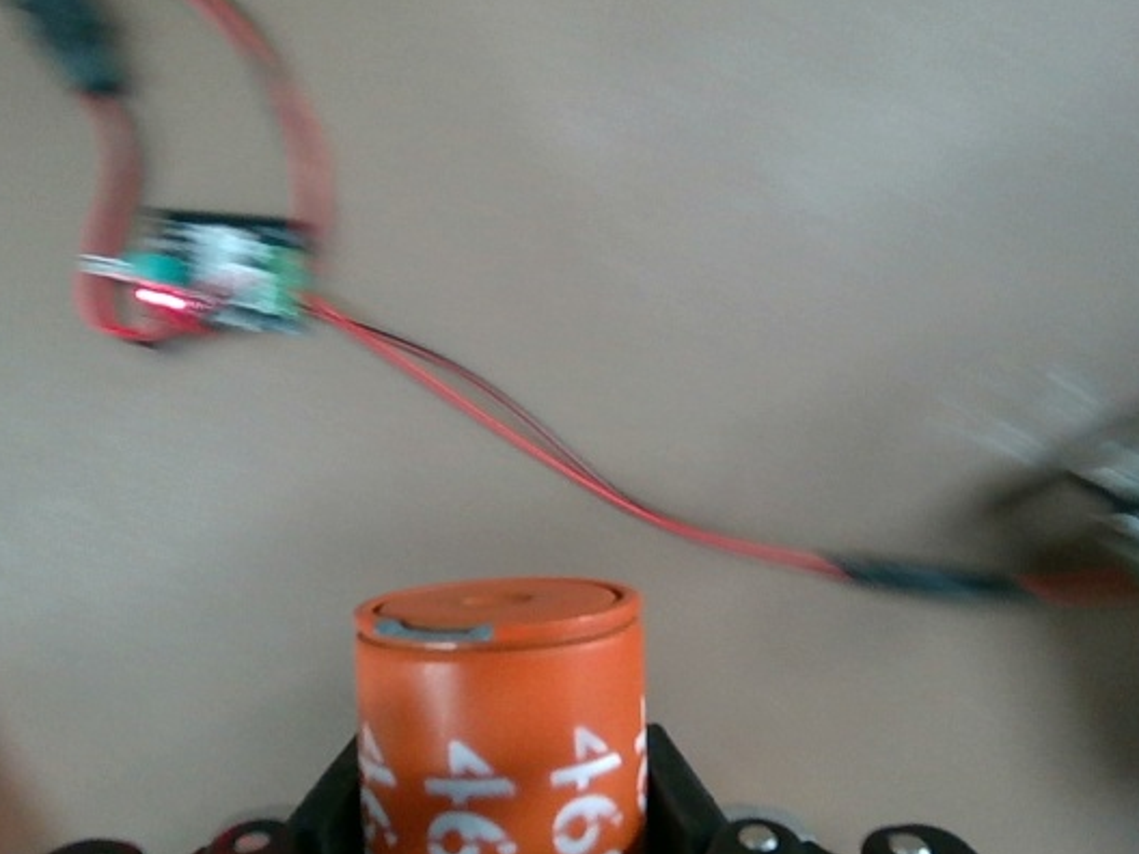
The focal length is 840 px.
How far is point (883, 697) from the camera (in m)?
0.275
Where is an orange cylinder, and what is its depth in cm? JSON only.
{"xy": [499, 684], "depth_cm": 11.5}
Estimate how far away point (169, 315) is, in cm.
26.4
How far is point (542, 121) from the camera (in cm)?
25.9
